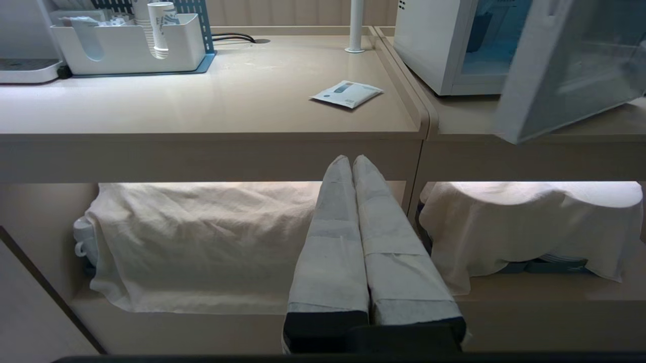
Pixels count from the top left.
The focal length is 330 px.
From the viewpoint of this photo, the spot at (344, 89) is 66.2 cm away.
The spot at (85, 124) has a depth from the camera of 55.1 cm.
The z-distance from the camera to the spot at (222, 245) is 83.3 cm.
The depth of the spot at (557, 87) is 45.8 cm.
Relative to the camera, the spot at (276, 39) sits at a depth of 104.1 cm.
